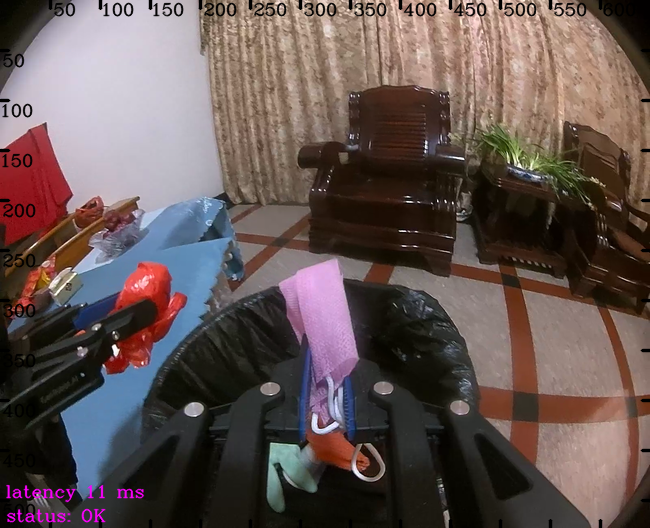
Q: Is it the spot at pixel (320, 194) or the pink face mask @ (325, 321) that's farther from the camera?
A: The spot at pixel (320, 194)
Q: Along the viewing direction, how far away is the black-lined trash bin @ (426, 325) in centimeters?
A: Around 24.2 cm
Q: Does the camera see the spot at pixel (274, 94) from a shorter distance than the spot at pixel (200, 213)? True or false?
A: False
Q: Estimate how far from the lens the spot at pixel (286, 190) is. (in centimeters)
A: Around 232.2 cm
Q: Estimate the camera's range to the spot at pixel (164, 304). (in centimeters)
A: Around 14.5 cm
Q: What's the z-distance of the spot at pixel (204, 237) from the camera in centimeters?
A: Around 101.4 cm
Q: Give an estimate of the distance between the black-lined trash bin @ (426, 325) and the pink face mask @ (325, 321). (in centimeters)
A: Around 16.6 cm
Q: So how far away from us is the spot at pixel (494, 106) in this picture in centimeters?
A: Around 109.7 cm
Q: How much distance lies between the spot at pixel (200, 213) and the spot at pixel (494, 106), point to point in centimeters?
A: Around 191.6 cm
